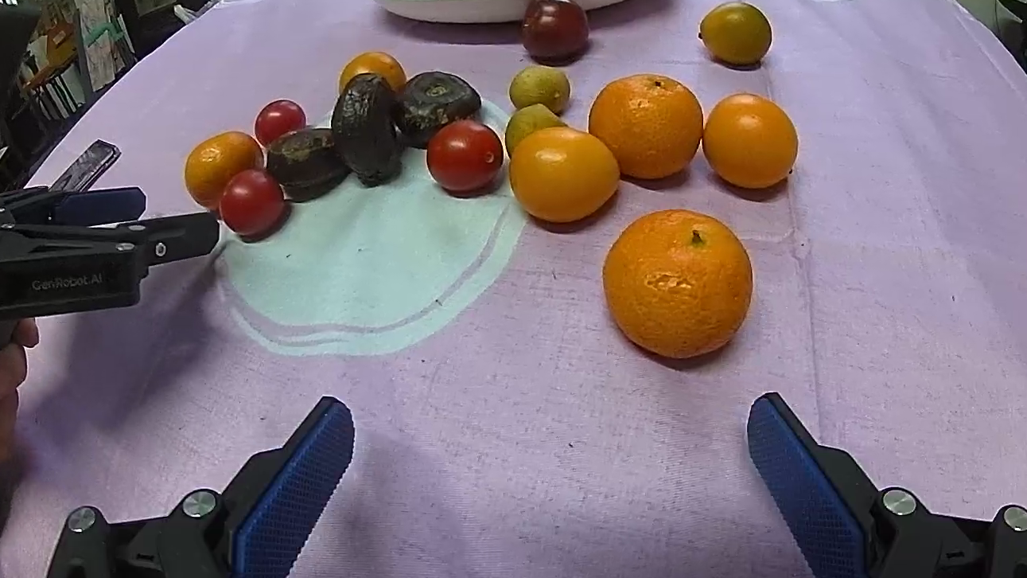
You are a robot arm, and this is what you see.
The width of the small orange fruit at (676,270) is 4 cm.
